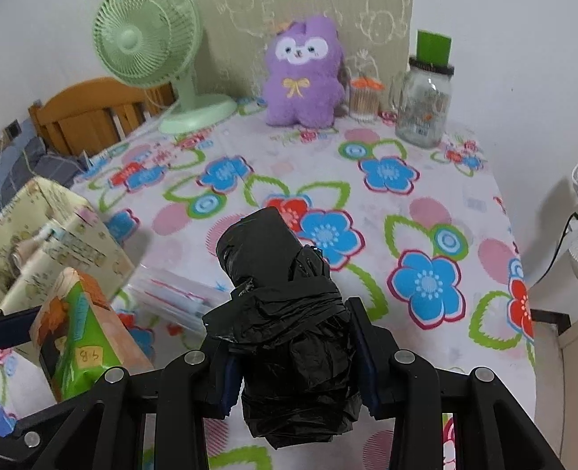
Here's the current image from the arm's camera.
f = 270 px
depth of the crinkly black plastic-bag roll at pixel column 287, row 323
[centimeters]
8.8 centimeters
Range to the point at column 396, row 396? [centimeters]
6.4 centimeters
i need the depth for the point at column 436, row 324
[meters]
0.201 meters
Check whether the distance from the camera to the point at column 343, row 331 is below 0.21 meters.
yep
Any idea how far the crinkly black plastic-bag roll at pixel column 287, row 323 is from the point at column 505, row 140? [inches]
24.6 inches
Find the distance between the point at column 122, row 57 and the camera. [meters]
0.318 meters
